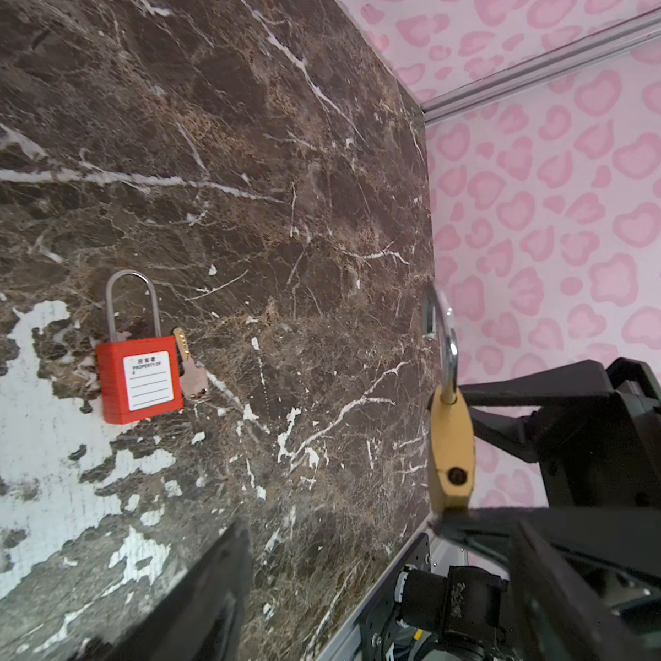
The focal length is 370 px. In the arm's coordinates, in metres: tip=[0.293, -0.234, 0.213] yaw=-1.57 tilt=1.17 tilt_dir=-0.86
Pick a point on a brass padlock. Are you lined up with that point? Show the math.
Brass padlock: pixel (452, 447)
Going straight down, the gripper lands at: (27, 473)
Error right in the picture ~ 0.060 m
Error up in the picture ~ 0.016 m
Picture right, in the arm's axes = (cos(yaw), sin(yaw)) = (cos(-1.57), sin(-1.57)) = (0.001, -1.000)
Picture up, in the arm's axes = (-sin(yaw), cos(yaw)) = (1.000, 0.001)
Move = error right * picture right + error up * picture up = 0.060 * (0.001, -1.000) + 0.016 * (1.000, 0.001) = (0.016, -0.060) m
New position = tip + move = (0.293, -0.234) + (0.016, -0.060) = (0.309, -0.294) m
Length of the move = sqrt(0.016**2 + (-0.060)**2) = 0.062 m
Lined up (within 0.02 m)? 0.062 >= 0.02, so no
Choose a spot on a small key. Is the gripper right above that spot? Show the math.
Small key: pixel (189, 372)
Going straight down, the gripper lands at: (27, 473)
Error right in the picture ~ 0.082 m
Error up in the picture ~ 0.053 m
Picture right, in the arm's axes = (cos(yaw), sin(yaw)) = (cos(-1.57), sin(-1.57)) = (0.001, -1.000)
Picture up, in the arm's axes = (-sin(yaw), cos(yaw)) = (1.000, 0.001)
Move = error right * picture right + error up * picture up = 0.082 * (0.001, -1.000) + 0.053 * (1.000, 0.001) = (0.053, -0.082) m
New position = tip + move = (0.293, -0.234) + (0.053, -0.082) = (0.346, -0.316) m
Length of the move = sqrt(0.053**2 + (-0.082)**2) = 0.098 m
Lined up (within 0.02 m)? 0.098 >= 0.02, so no
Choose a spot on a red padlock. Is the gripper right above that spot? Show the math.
Red padlock: pixel (139, 378)
Going straight down, the gripper lands at: (27, 473)
Error right in the picture ~ 0.039 m
Error up in the picture ~ 0.047 m
Picture right, in the arm's axes = (cos(yaw), sin(yaw)) = (cos(-1.57), sin(-1.57)) = (0.001, -1.000)
Picture up, in the arm's axes = (-sin(yaw), cos(yaw)) = (1.000, 0.001)
Move = error right * picture right + error up * picture up = 0.039 * (0.001, -1.000) + 0.047 * (1.000, 0.001) = (0.047, -0.039) m
New position = tip + move = (0.293, -0.234) + (0.047, -0.039) = (0.340, -0.273) m
Length of the move = sqrt(0.047**2 + (-0.039)**2) = 0.061 m
Lined up (within 0.02 m)? 0.061 >= 0.02, so no
